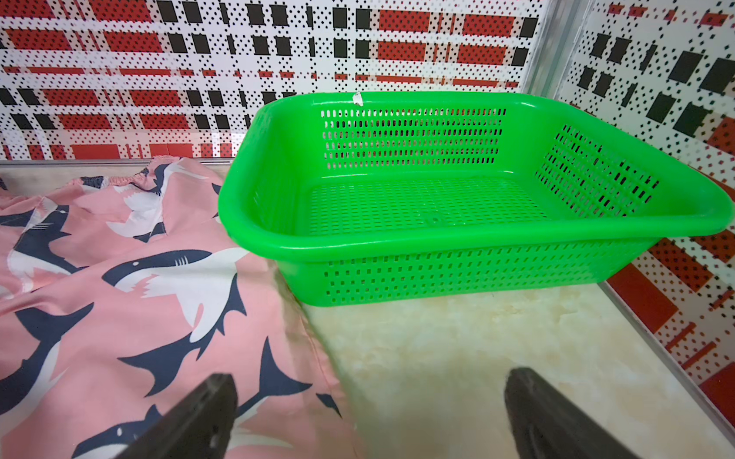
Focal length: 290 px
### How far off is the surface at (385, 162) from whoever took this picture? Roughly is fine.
412 millimetres.

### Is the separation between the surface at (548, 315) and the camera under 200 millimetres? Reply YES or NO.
NO.

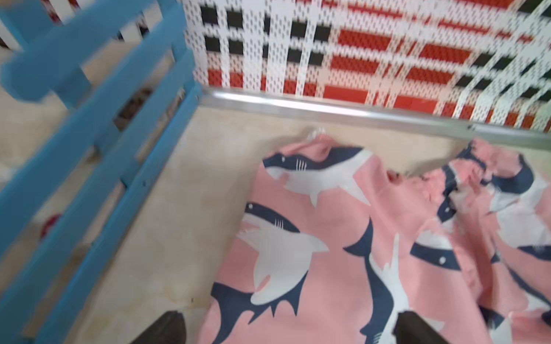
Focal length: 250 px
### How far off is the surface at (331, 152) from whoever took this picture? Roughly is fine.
238 millimetres.

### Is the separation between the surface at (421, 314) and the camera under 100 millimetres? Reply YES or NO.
NO.

